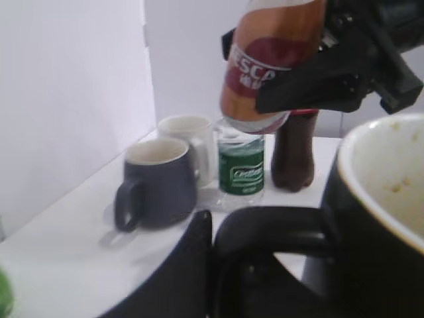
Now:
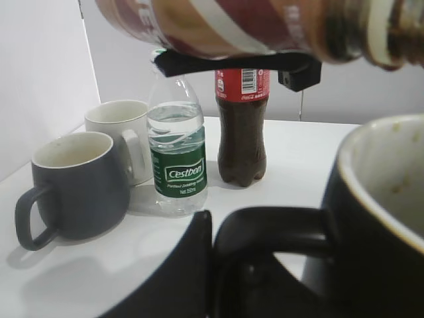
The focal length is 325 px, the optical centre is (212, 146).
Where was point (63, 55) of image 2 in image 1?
[130, 79]
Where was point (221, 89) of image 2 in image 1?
hidden
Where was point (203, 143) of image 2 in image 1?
[262, 149]
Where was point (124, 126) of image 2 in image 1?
[192, 135]
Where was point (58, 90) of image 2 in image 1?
[126, 108]
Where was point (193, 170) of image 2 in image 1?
[254, 172]
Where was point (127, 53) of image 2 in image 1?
[182, 77]
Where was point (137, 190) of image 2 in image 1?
[202, 191]
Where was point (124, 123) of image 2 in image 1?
[192, 132]
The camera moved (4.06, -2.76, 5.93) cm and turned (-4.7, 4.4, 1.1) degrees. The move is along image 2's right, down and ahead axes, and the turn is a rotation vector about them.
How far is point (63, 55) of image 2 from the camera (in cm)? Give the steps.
In image 1: (130, 79)
Lens distortion: small
Without the rotation = (130, 79) rotated by (4.7, -4.4, -1.1) degrees = (99, 51)
Disparity in x = 99 − 63 = 36 px
Pixels from centre = 99 − 212 = -113 px
Depth = (focal length × move right − pixels from centre × move ahead) ÷ disparity = (325 × 4.06 − (-113) × 5.93) ÷ 36 = (1319.5 − (-670.09)) ÷ 36 = 1989.59 ÷ 36 = 55.3 cm
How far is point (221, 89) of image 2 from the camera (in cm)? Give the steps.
In image 1: hidden, so can't triangulate
Depth by eye ≈ 36.5 cm
